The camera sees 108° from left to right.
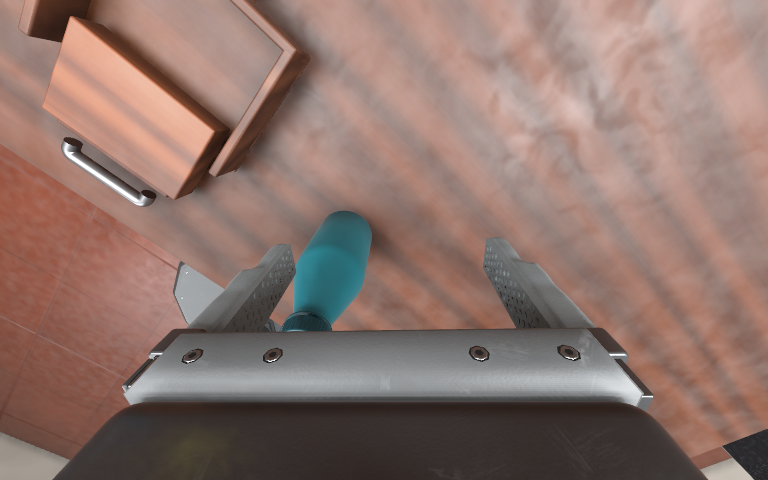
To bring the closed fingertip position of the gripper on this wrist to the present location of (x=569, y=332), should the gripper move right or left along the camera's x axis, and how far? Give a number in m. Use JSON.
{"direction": "right", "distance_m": 0.045}

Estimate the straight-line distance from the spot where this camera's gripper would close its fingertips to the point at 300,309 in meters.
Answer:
0.063

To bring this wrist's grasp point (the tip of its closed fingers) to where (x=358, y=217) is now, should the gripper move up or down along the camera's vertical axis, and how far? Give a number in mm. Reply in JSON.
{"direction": "up", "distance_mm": 32}

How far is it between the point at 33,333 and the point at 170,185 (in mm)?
2101

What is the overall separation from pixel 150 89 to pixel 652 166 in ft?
1.439

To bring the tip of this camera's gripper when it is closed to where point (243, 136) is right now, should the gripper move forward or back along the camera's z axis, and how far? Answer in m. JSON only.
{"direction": "forward", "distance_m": 0.066}

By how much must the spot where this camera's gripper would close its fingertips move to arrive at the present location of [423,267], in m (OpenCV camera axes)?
(0.042, 0.022, 0.151)

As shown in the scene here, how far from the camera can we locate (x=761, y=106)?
0.774 ft

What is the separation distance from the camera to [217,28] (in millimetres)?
226

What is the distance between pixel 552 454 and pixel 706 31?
34.1 centimetres

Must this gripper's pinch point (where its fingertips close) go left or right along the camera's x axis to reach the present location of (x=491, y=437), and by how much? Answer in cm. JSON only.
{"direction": "right", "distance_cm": 1.7}

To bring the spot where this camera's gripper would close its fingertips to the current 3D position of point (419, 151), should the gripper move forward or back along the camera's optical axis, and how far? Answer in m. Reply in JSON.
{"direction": "forward", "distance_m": 0.099}

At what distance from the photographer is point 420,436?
50 mm

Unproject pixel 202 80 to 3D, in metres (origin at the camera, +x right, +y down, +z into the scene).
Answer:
(-0.157, -0.138, 0.242)

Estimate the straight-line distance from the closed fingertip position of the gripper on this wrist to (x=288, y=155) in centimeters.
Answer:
16.7

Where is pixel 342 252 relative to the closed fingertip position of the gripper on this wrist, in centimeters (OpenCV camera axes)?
(-3.3, 0.0, 4.7)

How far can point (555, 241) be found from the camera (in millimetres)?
295

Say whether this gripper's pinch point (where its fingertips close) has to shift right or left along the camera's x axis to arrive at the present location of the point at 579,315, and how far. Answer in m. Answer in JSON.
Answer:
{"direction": "right", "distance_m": 0.064}

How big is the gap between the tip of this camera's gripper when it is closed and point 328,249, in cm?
6.3

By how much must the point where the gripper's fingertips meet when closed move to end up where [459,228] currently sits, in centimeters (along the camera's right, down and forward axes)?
(7.7, -2.1, 13.0)
